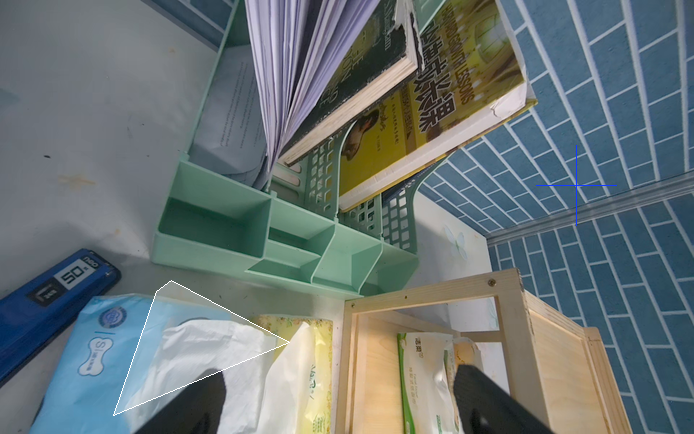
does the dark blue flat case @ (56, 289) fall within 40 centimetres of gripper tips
Yes

